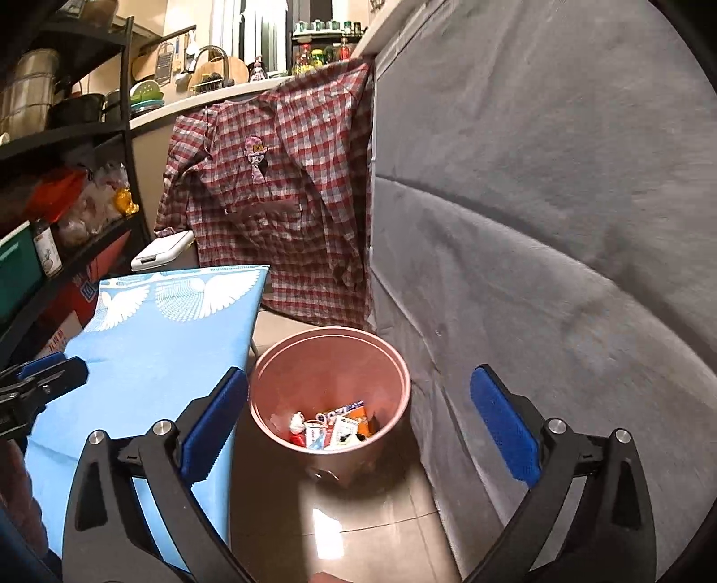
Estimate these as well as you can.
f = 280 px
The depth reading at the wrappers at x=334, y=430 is four hundred sixty-six millimetres.
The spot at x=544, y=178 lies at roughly one hundred ten millimetres from the camera.
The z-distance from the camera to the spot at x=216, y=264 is nine hundred twenty-three millimetres.
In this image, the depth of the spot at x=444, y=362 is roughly two hundred eighty-one millimetres.
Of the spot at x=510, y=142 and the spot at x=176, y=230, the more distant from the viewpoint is the spot at x=176, y=230.
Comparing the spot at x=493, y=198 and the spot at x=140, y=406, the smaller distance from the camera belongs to the spot at x=493, y=198.
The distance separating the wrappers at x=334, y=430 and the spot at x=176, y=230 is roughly eight hundred seventy-seven millimetres.
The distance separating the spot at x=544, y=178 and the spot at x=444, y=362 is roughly two hundred sixteen millimetres.
